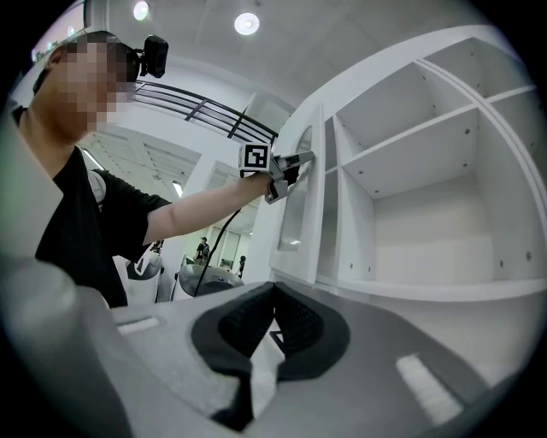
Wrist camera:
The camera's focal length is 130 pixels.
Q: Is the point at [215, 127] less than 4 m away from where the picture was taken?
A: yes
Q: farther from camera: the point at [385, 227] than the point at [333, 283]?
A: yes
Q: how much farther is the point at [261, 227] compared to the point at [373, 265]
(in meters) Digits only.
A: 1.15
